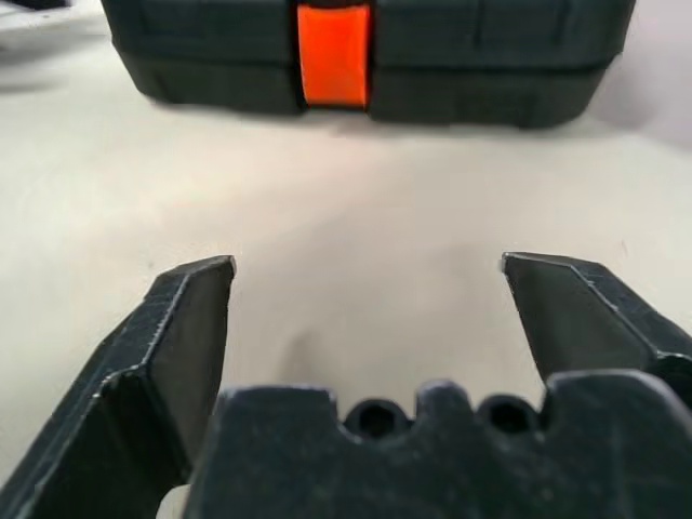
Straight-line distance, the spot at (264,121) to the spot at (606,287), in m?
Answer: 0.201 m
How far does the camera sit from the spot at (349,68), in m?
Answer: 0.194 m
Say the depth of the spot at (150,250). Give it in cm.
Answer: 15.6 cm
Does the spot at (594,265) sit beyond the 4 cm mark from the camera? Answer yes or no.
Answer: yes
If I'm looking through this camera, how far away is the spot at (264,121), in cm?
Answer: 23.2 cm
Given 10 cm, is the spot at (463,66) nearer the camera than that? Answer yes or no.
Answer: no
